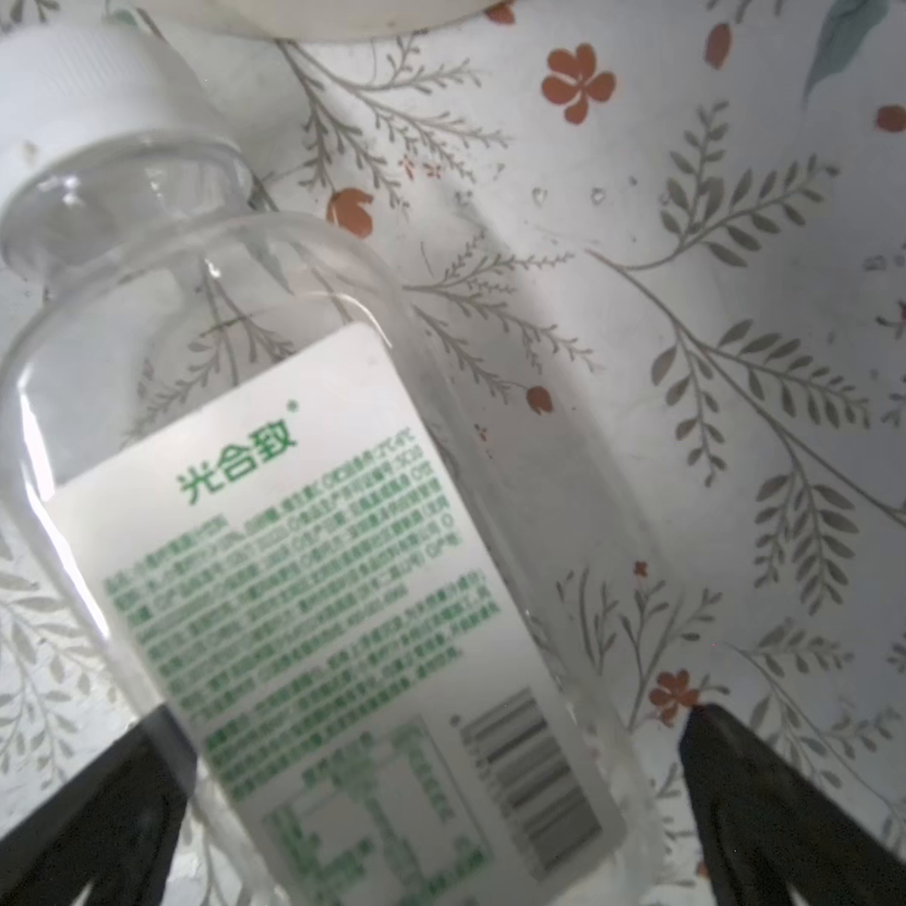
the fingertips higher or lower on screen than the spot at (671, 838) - higher
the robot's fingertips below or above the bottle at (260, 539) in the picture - below
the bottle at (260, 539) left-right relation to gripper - left
